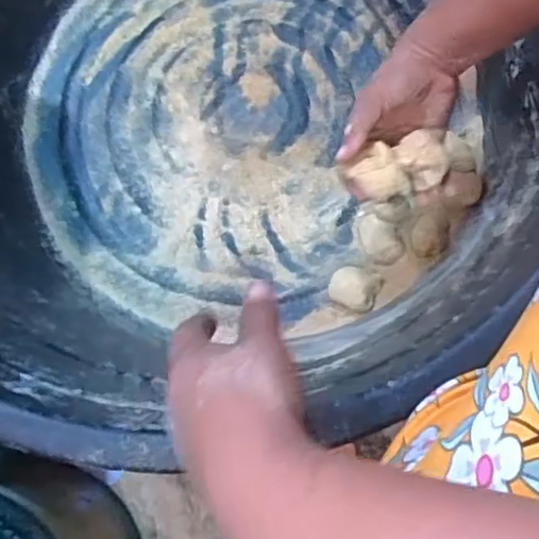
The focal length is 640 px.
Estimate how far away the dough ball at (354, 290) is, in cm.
68.5
